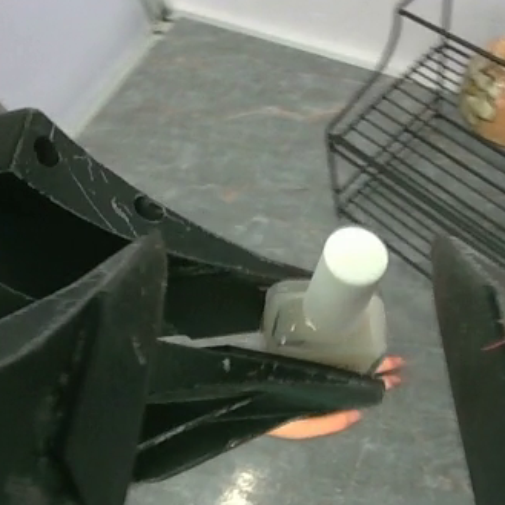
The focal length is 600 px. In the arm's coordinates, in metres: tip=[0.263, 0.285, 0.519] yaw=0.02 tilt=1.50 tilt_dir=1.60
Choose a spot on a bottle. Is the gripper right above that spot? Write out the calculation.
Bottle: at (327, 318)
Spot straight below the gripper: (309, 286)
Error right in the image ≈ 0.005 m
Error up in the image ≈ -0.009 m
Image right, in the arm's axes = (cos(yaw), sin(yaw)) = (cos(0.02), sin(0.02)) = (1.000, 0.020)
Image up, in the arm's axes = (-sin(yaw), cos(yaw)) = (-0.020, 1.000)
Move = error right × image right + error up × image up = 0.005 × (1.000, 0.020) + (-0.009) × (-0.020, 1.000) = (0.005, -0.009) m
Goal = tip + move = (0.263, 0.285) + (0.005, -0.009) = (0.268, 0.276) m
Distance to move = √(0.005² + (-0.009)²) = 0.010 m
Lined up (within 0.02 m)? 0.010 < 0.02, so yes
